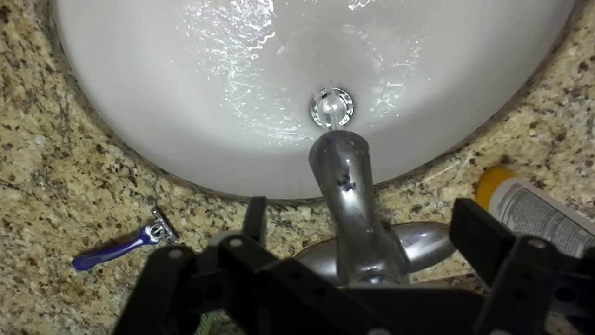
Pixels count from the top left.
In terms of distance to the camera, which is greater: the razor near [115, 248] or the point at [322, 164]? razor near [115, 248]
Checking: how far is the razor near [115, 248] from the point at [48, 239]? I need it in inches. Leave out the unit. 4
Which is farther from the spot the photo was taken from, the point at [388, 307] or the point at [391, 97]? point at [391, 97]
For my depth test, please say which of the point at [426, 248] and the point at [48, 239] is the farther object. point at [48, 239]
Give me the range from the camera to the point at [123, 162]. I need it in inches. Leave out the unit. 12
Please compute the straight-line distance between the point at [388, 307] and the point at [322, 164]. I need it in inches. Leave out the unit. 6
